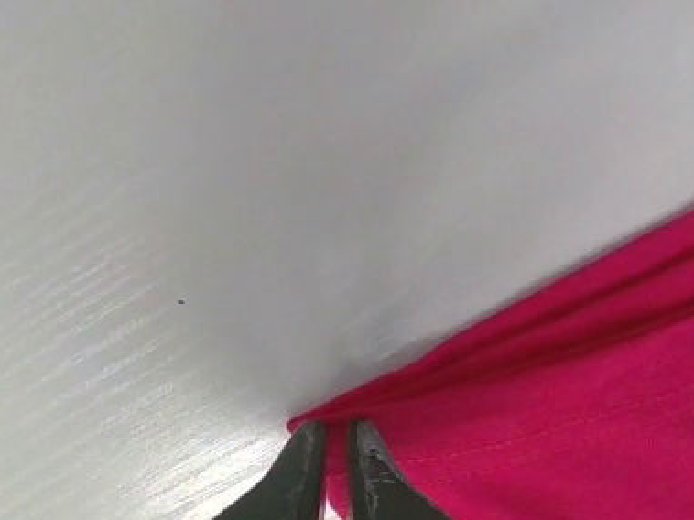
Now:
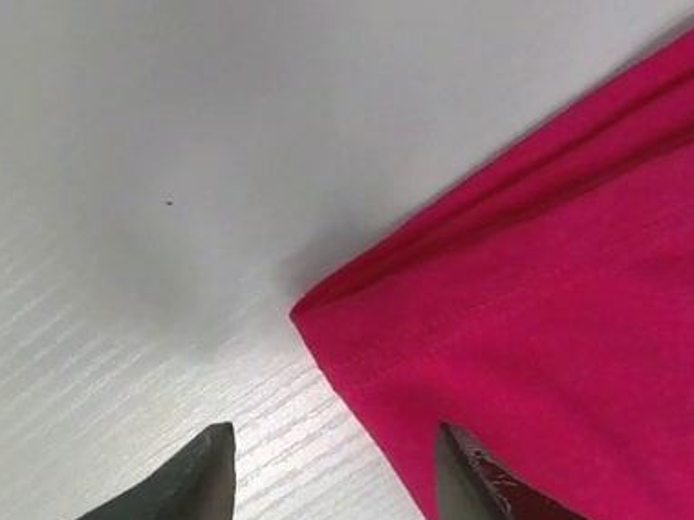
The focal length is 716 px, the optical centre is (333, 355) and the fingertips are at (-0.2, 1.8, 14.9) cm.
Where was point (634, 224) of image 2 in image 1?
[685, 377]
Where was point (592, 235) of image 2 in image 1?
[636, 383]
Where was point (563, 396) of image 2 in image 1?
out of view
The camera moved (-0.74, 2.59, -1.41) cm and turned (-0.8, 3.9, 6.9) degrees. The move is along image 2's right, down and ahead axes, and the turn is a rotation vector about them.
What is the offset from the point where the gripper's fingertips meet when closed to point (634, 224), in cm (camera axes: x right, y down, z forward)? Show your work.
In image 1: (685, 377)
Lens distortion: small
Corrected for the turn = (685, 377) rotated by (0.8, -3.9, -6.9) degrees = (626, 328)
Shift in y = 328 − 224 = 104 px
Pixels from centre = 328 − 355 = -27 px
Depth = (focal length × move down − pixels from centre × move ahead) / shift = (716 × 2.59 − (-27) × (-1.41)) / 104 = (1854.44 − 38.07) / 104 = 1816.37 / 104 = 17.5 cm
Right of the camera = (x − centre x) × depth / focal length = (634 − 333) × 17.5 / 716 = 7.4 cm
Down from the camera = (y − centre y) × depth / focal length = (224 − 355) × 17.5 / 716 = -3.2 cm
Offset = (right, down, depth) − fingertips = (7.4, -3.2, 17.5) − (-0.2, 1.8, 14.9) = (7.6, -5.0, 2.6) cm
Between the fingers? no
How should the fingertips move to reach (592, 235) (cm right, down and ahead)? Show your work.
In image 1: (636, 383)
Lens distortion: small
Corrected for the turn = (636, 383) rotated by (0.8, -3.9, -6.9) degrees = (581, 340)
Shift in y = 340 − 235 = 105 px
Pixels from centre = 340 − 355 = -15 px
Depth = (focal length × move down − pixels from centre × move ahead) / shift = (716 × 2.59 − (-15) × (-1.41)) / 105 = (1854.44 − 21.15) / 105 = 1833.29 / 105 = 17.5 cm
Right of the camera = (x − centre x) × depth / focal length = (592 − 333) × 17.5 / 716 = 6.3 cm
Down from the camera = (y − centre y) × depth / focal length = (235 − 355) × 17.5 / 716 = -2.9 cm
Offset = (right, down, depth) − fingertips = (6.3, -2.9, 17.5) − (-0.2, 1.8, 14.9) = (6.5, -4.7, 2.6) cm
Between the fingers? no
